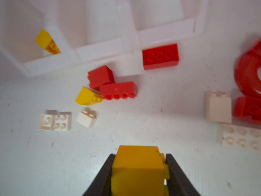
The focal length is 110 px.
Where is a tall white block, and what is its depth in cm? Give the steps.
Position in the image: (218, 108)
Edge pixels: (218, 94), (218, 121)
Span in the image = 121 − 94 = 27 px
Actual span ≈ 4.1 cm
Depth = focal length × actual span ÷ span in the image = 110 × 4.1 ÷ 27 = 16.7 cm
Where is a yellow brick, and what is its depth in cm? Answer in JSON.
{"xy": [138, 169], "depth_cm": 7.6}
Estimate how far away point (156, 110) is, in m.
0.21
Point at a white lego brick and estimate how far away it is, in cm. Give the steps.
Position in the image: (247, 139)
Edge pixels: (244, 148), (247, 127)
Span in the image = √((247 − 244)² + (148 − 127)²) = 21 px
Actual span ≈ 3.0 cm
Depth = focal length × actual span ÷ span in the image = 110 × 3.0 ÷ 21 = 15.7 cm
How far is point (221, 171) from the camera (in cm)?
17.8
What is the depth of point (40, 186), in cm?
23.6
